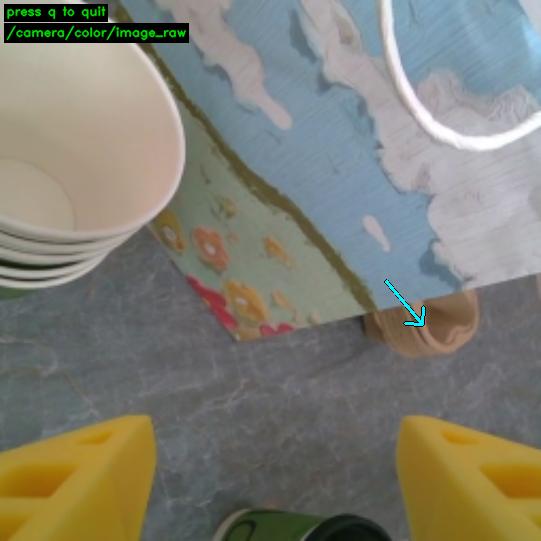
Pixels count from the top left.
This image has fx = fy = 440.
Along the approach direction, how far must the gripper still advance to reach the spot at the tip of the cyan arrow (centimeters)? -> 25
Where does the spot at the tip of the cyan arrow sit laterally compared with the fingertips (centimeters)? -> right: 12
